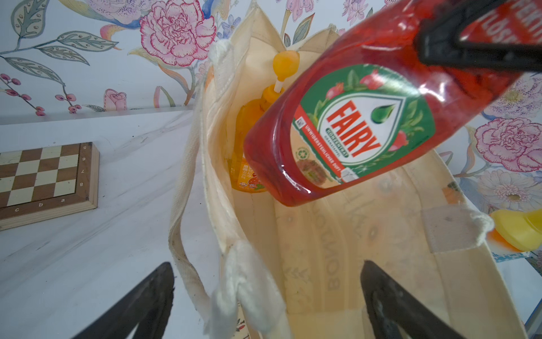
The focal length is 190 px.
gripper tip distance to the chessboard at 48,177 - 17 inches
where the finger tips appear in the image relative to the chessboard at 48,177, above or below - below
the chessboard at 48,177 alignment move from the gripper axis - left: 14 inches, down: 3 inches
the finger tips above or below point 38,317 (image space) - above
